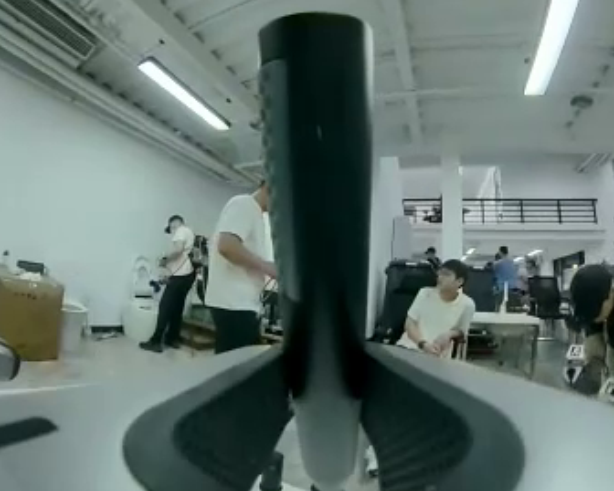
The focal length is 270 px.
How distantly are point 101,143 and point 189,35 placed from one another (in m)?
1.926

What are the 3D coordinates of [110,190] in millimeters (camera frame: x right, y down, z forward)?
(-2531, -632, 3111)

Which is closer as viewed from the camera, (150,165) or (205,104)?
(205,104)

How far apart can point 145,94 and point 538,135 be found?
4811mm

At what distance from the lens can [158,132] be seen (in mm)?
3222

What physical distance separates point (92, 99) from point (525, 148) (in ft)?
16.379

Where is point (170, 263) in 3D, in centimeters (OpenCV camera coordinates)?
(-171.5, 25.8, 334.1)

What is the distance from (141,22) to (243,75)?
1103 millimetres

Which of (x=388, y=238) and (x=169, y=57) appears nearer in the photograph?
(x=169, y=57)

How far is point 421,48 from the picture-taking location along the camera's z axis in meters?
1.817

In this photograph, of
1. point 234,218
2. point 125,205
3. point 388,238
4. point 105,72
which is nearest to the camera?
point 234,218

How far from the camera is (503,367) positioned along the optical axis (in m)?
2.334

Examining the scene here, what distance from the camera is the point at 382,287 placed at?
3.741 metres

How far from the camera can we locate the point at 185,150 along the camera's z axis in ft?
12.104

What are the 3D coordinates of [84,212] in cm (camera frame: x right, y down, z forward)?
(-268.6, -31.8, 285.2)

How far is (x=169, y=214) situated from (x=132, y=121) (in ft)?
4.888

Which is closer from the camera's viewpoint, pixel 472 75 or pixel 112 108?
pixel 472 75

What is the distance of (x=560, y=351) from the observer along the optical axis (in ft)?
9.985

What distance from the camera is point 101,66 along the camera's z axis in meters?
2.298

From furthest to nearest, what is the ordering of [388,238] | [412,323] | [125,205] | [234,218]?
[388,238], [125,205], [412,323], [234,218]

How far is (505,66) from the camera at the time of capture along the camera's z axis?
5.768ft

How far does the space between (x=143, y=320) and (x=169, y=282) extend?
0.579 meters

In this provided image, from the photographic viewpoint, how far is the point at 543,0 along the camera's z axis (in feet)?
3.412
